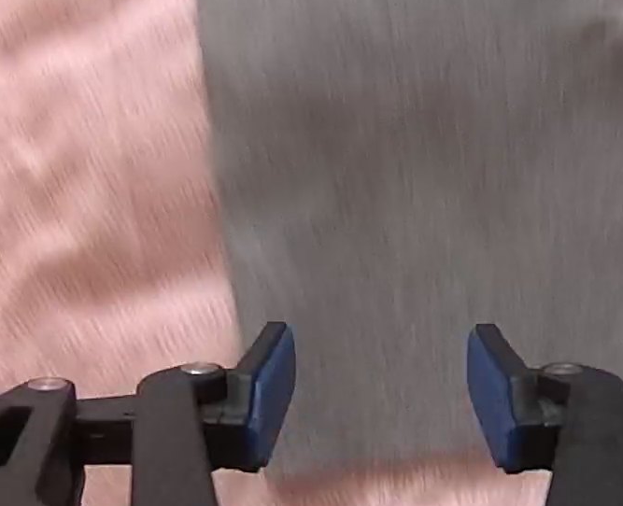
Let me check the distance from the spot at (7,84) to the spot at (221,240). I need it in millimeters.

~144 millimeters

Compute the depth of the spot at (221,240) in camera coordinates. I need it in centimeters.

28.1 centimeters.

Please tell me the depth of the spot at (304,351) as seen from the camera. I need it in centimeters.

Around 25.0 centimeters.

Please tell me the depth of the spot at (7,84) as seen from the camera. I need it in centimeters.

Somewhere near 31.9 centimeters.

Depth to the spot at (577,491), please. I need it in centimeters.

Looks like 7.0 centimeters.

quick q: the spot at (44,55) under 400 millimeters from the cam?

Yep

